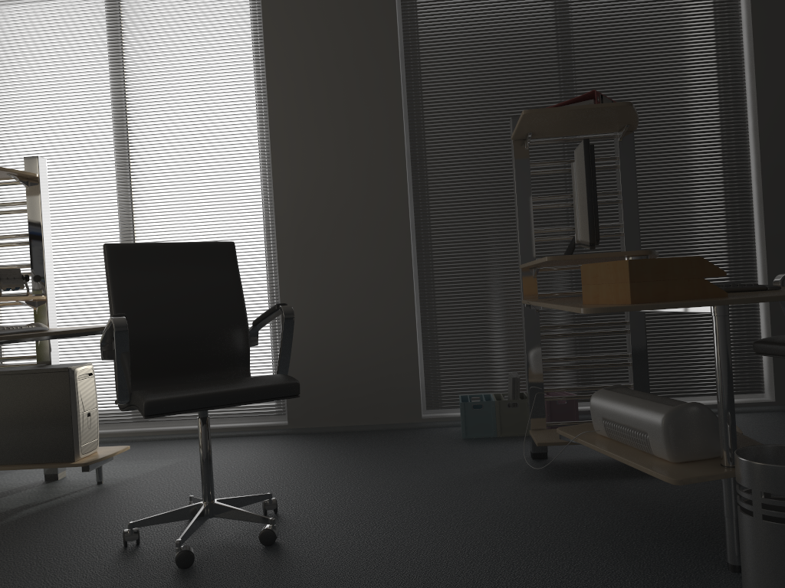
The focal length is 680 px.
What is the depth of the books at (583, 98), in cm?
286.5
